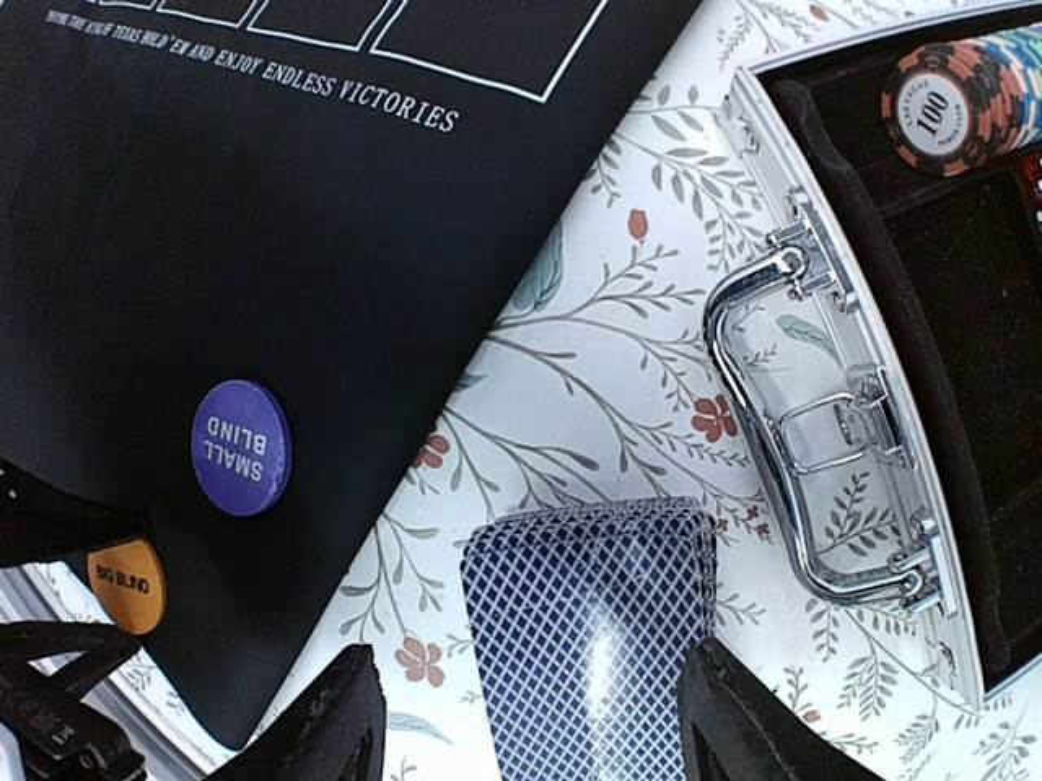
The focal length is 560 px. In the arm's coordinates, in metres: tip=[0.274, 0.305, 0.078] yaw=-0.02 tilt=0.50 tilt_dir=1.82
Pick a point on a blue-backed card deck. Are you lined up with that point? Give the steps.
Blue-backed card deck: pixel (595, 635)
Spot straight below the gripper: (553, 600)
Error right in the picture ≈ 0.010 m
Error up in the picture ≈ -0.010 m
Picture right, in the arm's axes = (cos(yaw), sin(yaw)) = (cos(-0.02), sin(-0.02)) = (1.000, -0.020)
Picture up, in the arm's axes = (-sin(yaw), cos(yaw)) = (0.020, 1.000)
Move = error right · picture right + error up · picture up = 0.010 · (1.000, -0.020) + (-0.010) · (0.020, 1.000) = (0.010, -0.010) m
New position = tip + move = (0.274, 0.305) + (0.010, -0.010) = (0.284, 0.295) m
Distance to move = √(0.010² + (-0.010)²) = 0.014 m
Lined up (within 0.02 m)? 0.014 < 0.02, so yes
